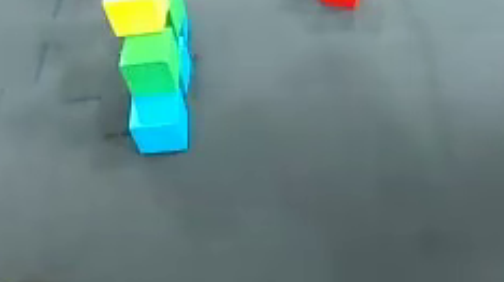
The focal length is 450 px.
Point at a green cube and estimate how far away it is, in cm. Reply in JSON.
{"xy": [149, 63], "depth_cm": 25.3}
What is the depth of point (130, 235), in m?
0.27
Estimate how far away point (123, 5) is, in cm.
24.1
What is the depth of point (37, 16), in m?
0.39
